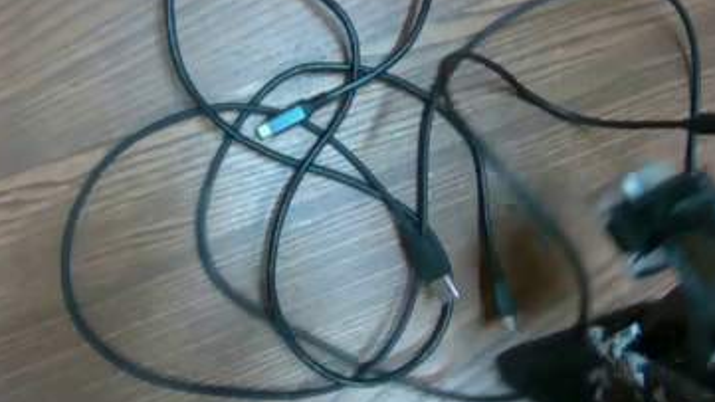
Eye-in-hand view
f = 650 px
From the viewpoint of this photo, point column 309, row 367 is 361 millimeters away.
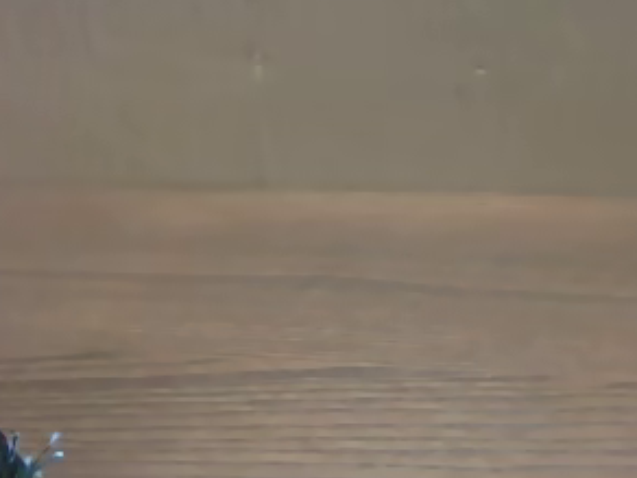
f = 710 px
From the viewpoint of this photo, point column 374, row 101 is 604 millimeters away.
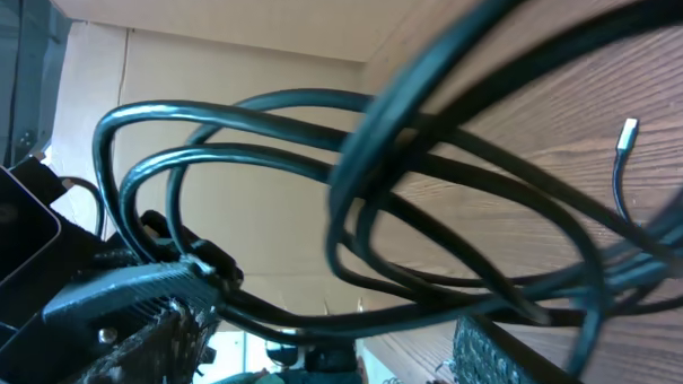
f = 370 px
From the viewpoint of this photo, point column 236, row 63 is 1007 millimeters away.
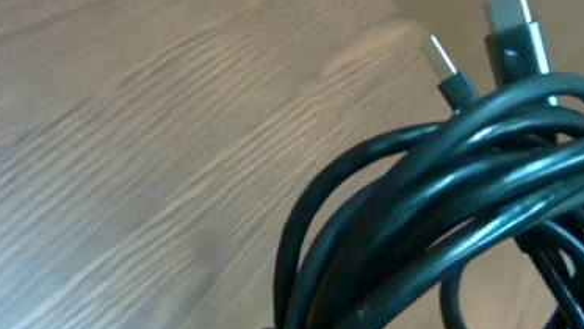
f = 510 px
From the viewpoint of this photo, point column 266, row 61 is 598 millimeters away.
